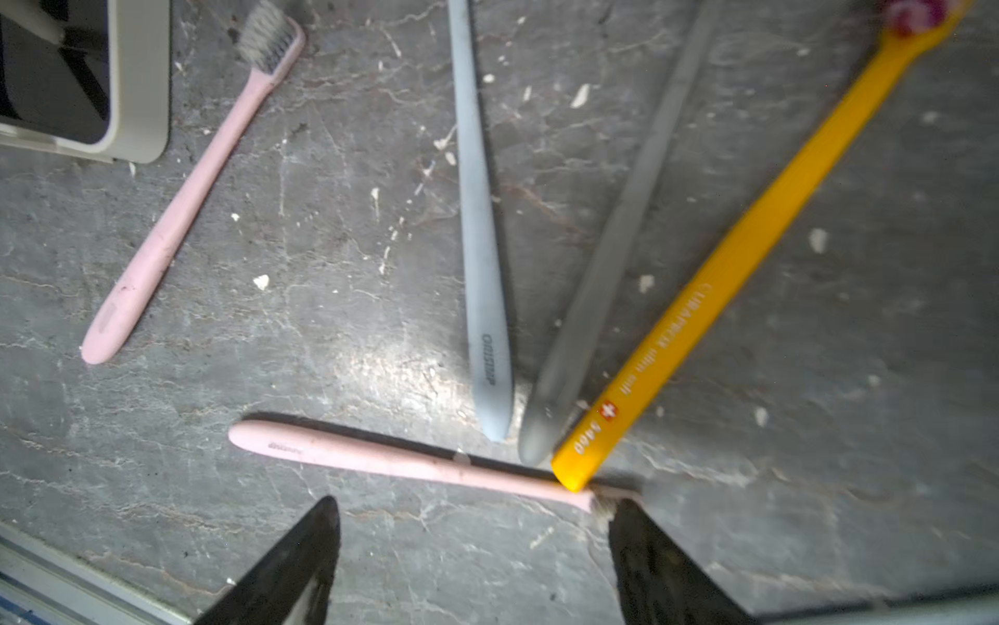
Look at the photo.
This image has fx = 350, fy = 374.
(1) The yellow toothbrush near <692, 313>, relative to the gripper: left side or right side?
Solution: The yellow toothbrush near <692, 313>? right.
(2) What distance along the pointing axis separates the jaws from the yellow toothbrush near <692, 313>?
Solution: About 37 mm, forward only.
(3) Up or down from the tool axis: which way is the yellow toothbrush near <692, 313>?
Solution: Move up.
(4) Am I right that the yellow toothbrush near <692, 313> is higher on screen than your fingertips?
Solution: Yes.
